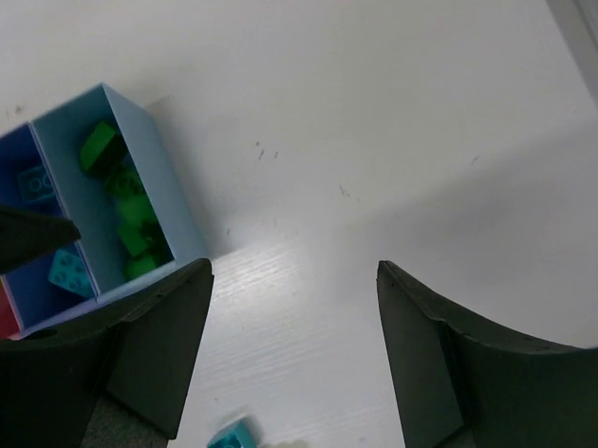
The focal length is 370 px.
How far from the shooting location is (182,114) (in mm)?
375

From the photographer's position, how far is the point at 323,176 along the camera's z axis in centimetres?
35.1

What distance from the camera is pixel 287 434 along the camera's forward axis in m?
0.347

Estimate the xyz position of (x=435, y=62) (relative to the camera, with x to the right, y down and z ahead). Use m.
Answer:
(0.127, -0.151, 0.340)

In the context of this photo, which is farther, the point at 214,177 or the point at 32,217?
the point at 214,177

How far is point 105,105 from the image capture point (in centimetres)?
33.6

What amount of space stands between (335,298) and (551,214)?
20.5 centimetres

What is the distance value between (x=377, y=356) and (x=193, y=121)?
0.287 m

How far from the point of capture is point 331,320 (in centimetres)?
34.5

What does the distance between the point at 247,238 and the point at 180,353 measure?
24.5 cm

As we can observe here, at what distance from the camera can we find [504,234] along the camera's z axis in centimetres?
32.5

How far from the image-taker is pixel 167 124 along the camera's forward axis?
37.7cm

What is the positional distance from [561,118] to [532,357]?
1.186 feet

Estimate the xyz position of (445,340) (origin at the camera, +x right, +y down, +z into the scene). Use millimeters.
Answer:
(30, 24, 76)

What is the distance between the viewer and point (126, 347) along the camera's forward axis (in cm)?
8.3

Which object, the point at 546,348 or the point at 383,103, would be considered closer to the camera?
the point at 546,348

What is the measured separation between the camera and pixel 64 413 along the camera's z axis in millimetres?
64

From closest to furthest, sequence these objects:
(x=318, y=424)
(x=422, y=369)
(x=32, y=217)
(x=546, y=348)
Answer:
(x=546, y=348) < (x=422, y=369) < (x=32, y=217) < (x=318, y=424)

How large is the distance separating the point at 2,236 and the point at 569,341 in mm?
424

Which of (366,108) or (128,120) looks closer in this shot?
(128,120)

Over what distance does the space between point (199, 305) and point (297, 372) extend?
0.241 meters

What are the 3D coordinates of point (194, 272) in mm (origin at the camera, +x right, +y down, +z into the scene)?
(-36, 17, 130)

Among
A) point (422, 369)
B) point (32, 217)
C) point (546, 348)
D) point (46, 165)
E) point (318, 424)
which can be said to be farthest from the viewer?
point (318, 424)
